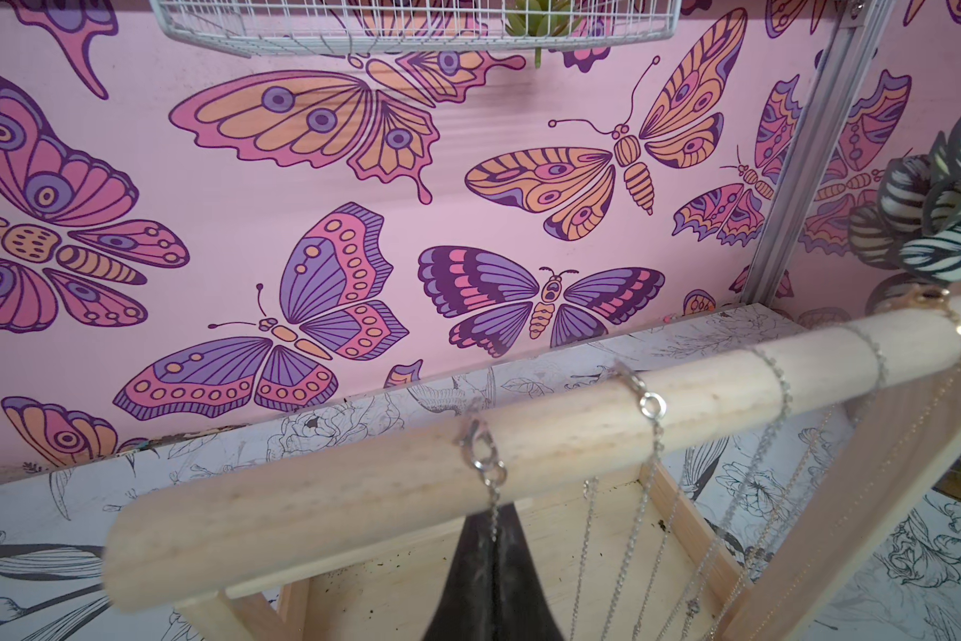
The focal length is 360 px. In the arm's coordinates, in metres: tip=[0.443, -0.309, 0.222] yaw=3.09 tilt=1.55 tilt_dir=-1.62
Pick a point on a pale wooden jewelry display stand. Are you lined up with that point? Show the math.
Pale wooden jewelry display stand: at (284, 522)
Spot straight below the gripper: (494, 517)
Error right in the picture ≈ -0.034 m
Error up in the picture ≈ -0.024 m
Picture right, in the arm's axes = (cos(yaw), sin(yaw)) = (cos(3.09), sin(3.09)) = (-0.999, 0.052)
Picture up, in the arm's axes = (-sin(yaw), cos(yaw)) = (-0.052, -0.999)
Move = error right * picture right + error up * picture up = -0.034 * (-0.999, 0.052) + (-0.024) * (-0.052, -0.999) = (0.035, 0.022) m
Target = tip + move = (0.443, -0.309) + (0.035, 0.022) = (0.478, -0.287) m
Distance to move = sqrt(0.035^2 + 0.022^2) = 0.041 m
Lined up (within 0.02 m)? 0.041 >= 0.02, so no
